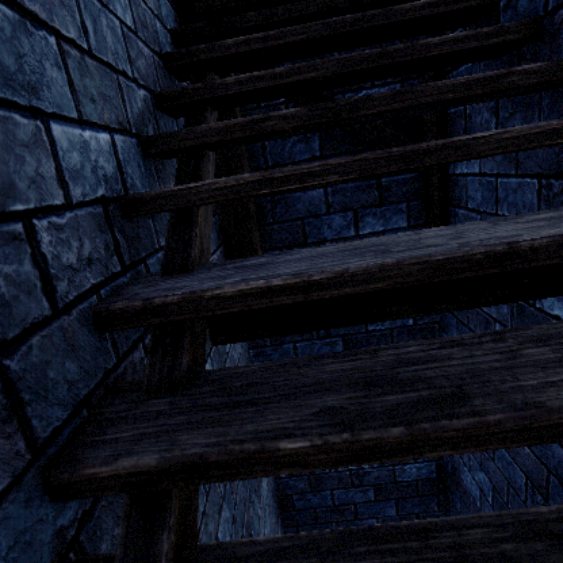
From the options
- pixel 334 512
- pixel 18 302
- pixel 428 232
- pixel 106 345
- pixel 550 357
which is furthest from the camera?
pixel 334 512

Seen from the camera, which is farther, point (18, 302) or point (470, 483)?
point (470, 483)

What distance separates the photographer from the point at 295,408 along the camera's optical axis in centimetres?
76

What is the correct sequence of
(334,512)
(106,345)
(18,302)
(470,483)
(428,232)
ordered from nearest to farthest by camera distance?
(18,302), (106,345), (428,232), (470,483), (334,512)

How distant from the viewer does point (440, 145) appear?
3.97ft

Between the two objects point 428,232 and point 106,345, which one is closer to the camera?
point 106,345

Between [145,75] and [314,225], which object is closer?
[145,75]

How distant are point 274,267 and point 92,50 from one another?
2.64 ft

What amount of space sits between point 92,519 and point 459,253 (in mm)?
918

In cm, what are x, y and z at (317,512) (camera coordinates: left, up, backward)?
(-33, -215, -380)

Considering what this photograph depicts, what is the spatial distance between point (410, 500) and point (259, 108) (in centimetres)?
347

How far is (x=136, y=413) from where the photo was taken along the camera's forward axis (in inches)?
32.7

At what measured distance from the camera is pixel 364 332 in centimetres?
339

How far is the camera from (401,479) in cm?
372

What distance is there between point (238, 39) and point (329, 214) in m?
1.37

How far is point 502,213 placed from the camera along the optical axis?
2201 mm

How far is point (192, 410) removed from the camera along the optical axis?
81cm

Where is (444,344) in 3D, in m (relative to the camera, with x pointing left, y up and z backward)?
(-0.35, -0.14, -0.93)

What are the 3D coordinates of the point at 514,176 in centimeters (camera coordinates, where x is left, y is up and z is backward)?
(-105, 46, -206)

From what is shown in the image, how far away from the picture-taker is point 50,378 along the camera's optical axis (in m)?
0.76

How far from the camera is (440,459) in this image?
12.0 feet

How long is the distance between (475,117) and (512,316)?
105 cm

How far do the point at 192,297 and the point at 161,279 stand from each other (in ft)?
0.78
